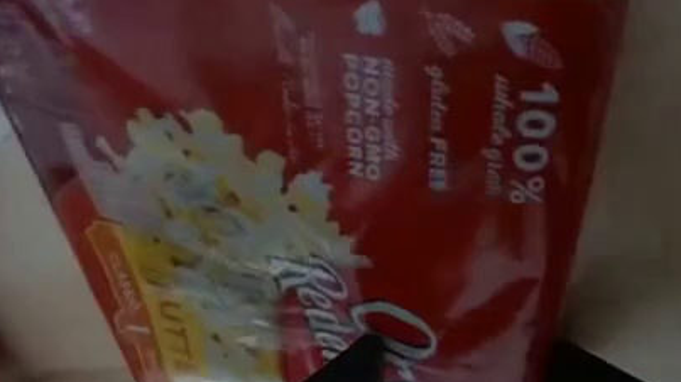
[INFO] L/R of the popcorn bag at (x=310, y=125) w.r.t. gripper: Left.
